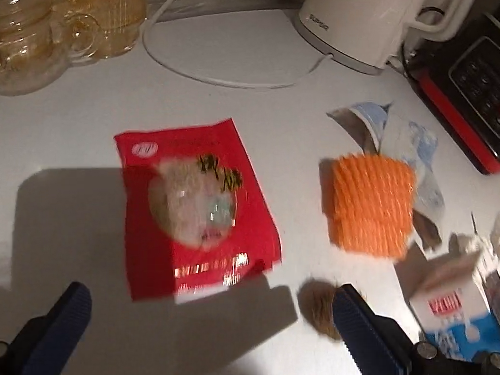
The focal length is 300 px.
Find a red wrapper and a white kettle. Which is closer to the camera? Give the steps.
Red wrapper: at (198, 221), depth: about 17.7 cm
White kettle: at (341, 3), depth: about 27.0 cm
Compare the depths: 17.7 < 27.0
Closer: red wrapper
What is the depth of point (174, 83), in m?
0.245
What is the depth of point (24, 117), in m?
0.200
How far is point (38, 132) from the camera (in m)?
0.196
